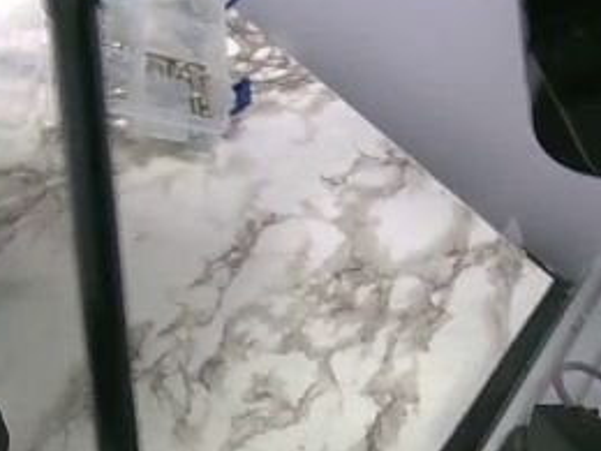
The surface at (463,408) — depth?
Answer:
65.8 centimetres.
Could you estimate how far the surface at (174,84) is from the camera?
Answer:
68.5 centimetres.
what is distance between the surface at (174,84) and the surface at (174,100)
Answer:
1.5 centimetres.
